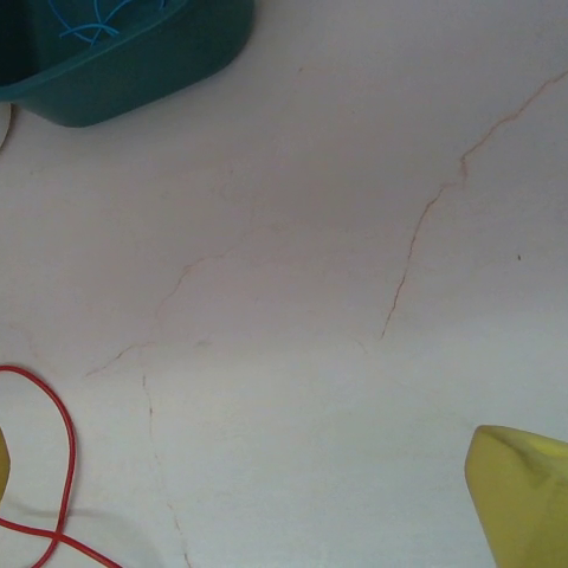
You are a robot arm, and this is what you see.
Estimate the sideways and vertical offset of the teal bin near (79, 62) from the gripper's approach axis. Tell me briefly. Move 0.068 meters to the left and 0.068 meters up.
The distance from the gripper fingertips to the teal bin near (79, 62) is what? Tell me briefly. Around 0.181 meters, I'd say.
